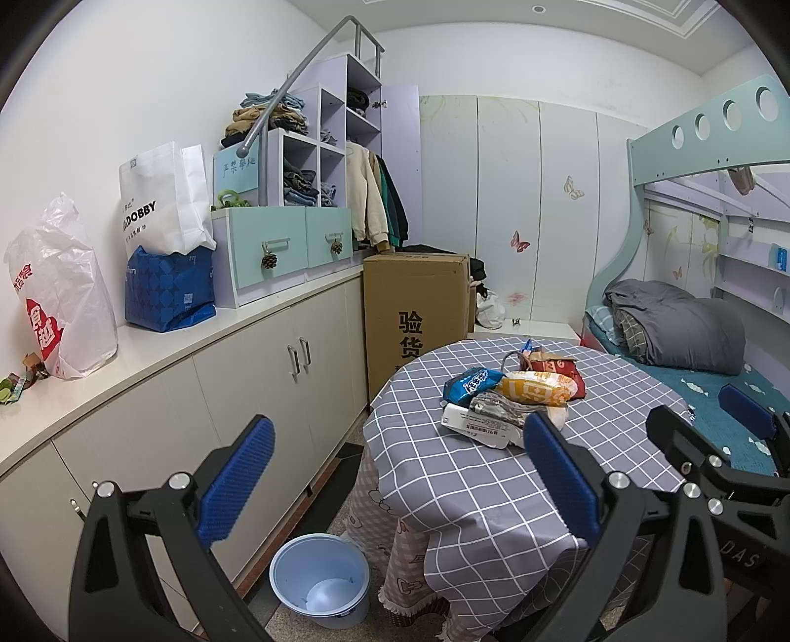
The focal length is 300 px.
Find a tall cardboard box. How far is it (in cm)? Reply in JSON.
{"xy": [415, 295], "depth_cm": 127.5}
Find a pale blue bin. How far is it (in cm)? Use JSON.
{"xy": [319, 576], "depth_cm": 66.6}
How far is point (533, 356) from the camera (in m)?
0.468
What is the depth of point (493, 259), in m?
1.792
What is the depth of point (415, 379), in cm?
54.6
